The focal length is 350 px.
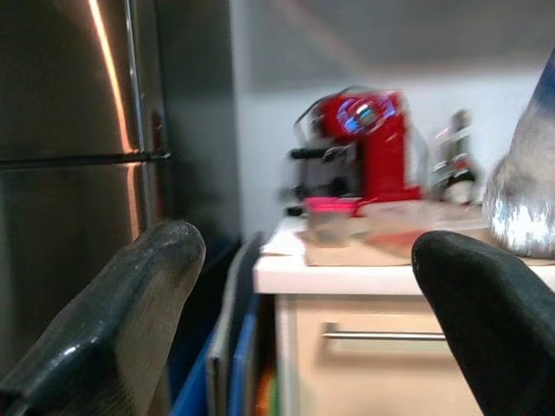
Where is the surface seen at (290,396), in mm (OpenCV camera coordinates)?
(10, 252, 472)

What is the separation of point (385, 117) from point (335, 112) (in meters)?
0.109

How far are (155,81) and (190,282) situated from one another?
42.9cm

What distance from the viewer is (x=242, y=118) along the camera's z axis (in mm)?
904

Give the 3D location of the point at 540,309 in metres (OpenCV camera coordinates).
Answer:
(0.045, 0.018, 0.061)

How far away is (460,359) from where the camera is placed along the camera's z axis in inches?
3.22

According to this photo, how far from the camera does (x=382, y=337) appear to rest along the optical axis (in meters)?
0.436

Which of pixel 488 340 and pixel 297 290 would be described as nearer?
pixel 488 340

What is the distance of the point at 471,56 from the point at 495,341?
96.5 centimetres

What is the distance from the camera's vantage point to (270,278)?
475mm

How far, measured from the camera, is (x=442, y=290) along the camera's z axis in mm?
88

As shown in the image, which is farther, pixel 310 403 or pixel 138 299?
pixel 310 403

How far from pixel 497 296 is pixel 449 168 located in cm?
89.5

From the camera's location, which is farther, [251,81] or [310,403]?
[251,81]

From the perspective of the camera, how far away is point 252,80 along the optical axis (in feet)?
2.932

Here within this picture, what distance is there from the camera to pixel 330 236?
0.554m

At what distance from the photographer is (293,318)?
18.06 inches

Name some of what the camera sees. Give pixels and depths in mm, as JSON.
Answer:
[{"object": "white counter", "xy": [346, 273], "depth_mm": 461}]
